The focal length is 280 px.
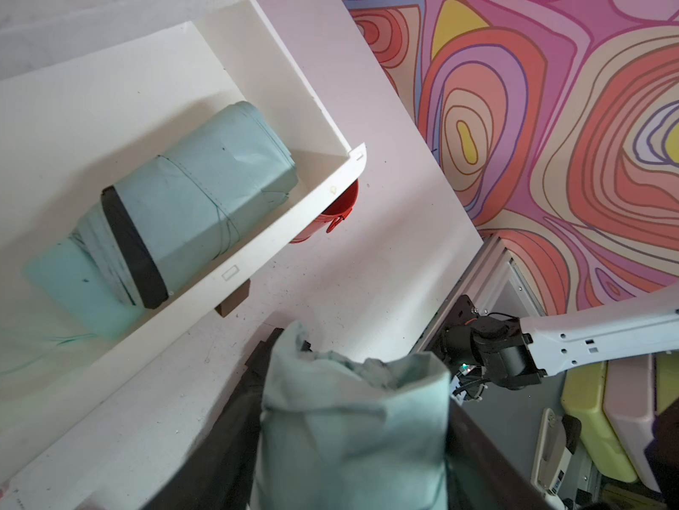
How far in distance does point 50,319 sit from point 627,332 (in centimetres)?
52.9

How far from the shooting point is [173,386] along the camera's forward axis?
0.309 metres

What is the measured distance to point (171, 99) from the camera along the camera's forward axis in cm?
21.0

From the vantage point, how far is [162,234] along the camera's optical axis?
0.161 meters

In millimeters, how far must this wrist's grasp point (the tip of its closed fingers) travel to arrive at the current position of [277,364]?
29

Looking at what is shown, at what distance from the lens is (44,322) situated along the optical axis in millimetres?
156

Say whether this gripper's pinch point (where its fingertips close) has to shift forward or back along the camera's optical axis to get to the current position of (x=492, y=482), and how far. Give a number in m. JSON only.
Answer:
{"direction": "back", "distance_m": 0.034}

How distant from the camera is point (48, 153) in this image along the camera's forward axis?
16.8 cm

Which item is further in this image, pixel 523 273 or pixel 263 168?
pixel 523 273

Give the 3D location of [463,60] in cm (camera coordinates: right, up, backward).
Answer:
(24.3, 35.6, -54.7)

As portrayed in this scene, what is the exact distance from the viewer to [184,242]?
6.60 inches

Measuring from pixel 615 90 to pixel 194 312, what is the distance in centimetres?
63.1

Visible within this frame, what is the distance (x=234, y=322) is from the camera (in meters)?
0.351

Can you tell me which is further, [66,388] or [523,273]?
[523,273]

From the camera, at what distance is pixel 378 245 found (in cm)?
49.0

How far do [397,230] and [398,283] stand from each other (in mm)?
92

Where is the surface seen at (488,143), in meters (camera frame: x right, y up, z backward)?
(0.314, 0.220, -0.590)

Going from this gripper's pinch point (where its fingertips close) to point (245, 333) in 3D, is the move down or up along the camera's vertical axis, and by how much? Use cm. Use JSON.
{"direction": "down", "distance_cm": 4.1}

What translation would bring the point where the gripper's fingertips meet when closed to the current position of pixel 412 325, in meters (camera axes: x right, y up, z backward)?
(0.124, -0.063, -0.393)

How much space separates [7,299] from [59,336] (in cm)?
3.0

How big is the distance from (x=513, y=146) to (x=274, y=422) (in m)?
0.653

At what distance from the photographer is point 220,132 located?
187 mm

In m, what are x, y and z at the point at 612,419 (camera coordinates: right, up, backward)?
(0.544, -0.306, -0.563)

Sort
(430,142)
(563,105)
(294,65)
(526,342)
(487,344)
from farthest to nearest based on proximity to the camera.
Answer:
(430,142)
(563,105)
(487,344)
(526,342)
(294,65)

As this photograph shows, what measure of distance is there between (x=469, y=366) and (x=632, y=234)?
1.229 feet

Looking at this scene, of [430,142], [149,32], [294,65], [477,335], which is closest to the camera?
[149,32]

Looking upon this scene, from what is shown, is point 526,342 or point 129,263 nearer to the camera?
point 129,263
